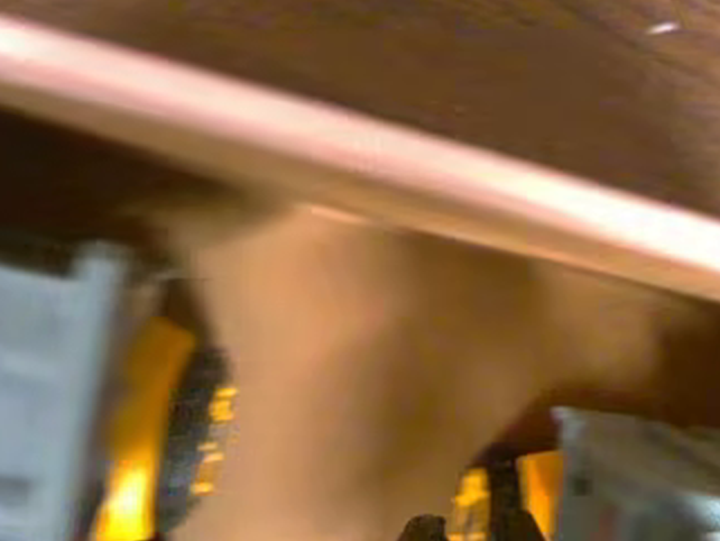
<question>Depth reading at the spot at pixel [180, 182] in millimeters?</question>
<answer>approx. 149 mm</answer>
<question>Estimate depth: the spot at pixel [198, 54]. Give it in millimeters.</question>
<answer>approx. 152 mm</answer>
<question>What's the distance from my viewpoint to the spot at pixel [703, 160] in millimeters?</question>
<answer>approx. 157 mm</answer>
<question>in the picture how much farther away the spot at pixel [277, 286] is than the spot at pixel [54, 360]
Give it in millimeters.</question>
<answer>approx. 63 mm</answer>
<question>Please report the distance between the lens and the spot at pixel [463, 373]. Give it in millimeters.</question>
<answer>approx. 154 mm</answer>
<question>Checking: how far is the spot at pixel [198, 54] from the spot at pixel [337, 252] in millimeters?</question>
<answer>approx. 48 mm</answer>
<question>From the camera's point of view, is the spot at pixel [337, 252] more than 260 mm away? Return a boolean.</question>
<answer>false</answer>
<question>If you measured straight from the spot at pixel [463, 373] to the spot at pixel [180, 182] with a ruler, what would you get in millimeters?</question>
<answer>approx. 69 mm</answer>
